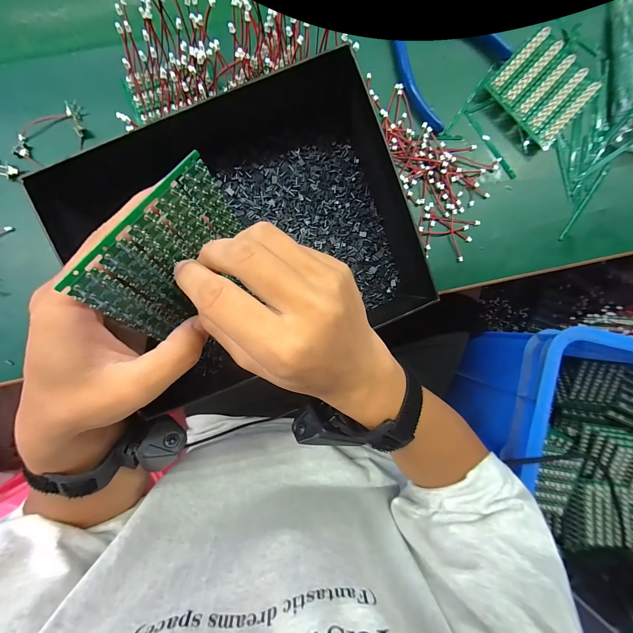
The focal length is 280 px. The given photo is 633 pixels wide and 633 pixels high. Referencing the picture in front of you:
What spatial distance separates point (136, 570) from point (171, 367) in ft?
0.62

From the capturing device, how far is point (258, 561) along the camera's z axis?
21.8 cm

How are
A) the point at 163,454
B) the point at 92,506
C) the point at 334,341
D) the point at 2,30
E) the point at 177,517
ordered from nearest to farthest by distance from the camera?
the point at 334,341 < the point at 163,454 < the point at 92,506 < the point at 177,517 < the point at 2,30

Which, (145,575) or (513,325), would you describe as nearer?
(145,575)

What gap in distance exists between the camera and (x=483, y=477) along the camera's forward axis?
9.21 inches

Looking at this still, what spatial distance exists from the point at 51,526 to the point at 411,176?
433mm

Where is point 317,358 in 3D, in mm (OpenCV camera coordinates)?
(0, 19, 125)

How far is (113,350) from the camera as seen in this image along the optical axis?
14.3 centimetres

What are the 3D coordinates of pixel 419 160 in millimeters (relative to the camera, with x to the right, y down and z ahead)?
(103, -156, 279)

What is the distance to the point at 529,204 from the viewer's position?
29.1 centimetres

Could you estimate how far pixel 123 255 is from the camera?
0.13m

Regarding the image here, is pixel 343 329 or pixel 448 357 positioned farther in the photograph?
pixel 448 357

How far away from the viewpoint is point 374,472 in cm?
36.9

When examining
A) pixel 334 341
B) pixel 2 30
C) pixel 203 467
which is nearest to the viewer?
pixel 334 341

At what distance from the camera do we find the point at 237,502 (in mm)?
294

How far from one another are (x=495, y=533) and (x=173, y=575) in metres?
0.25

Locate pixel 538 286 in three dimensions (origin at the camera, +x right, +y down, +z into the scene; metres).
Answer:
(0.485, -0.066, 0.609)

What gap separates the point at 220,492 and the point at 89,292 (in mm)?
266

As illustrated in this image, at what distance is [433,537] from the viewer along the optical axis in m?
0.23

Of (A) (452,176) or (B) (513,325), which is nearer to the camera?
(A) (452,176)

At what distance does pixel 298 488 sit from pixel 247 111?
1.235ft

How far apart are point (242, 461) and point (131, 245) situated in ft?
0.97

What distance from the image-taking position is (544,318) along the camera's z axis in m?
0.56
